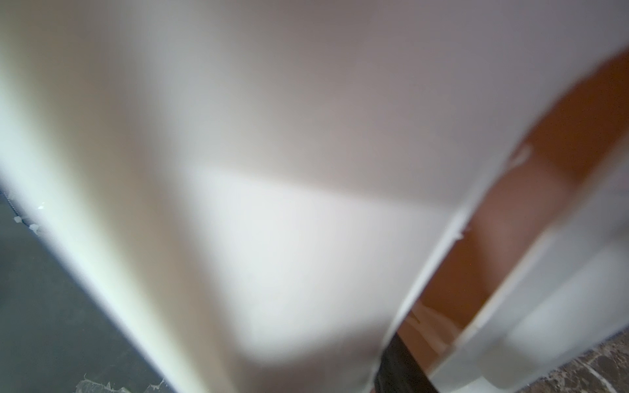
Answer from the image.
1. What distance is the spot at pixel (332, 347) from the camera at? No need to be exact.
0.08 m
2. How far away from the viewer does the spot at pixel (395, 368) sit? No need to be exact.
0.06 m
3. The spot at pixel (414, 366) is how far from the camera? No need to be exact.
0.06 m
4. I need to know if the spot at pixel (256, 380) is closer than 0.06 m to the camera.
Nope
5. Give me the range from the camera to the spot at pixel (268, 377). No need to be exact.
0.09 m
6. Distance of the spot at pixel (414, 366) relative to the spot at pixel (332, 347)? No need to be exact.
0.03 m
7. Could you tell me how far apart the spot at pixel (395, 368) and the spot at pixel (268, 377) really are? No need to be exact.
0.06 m
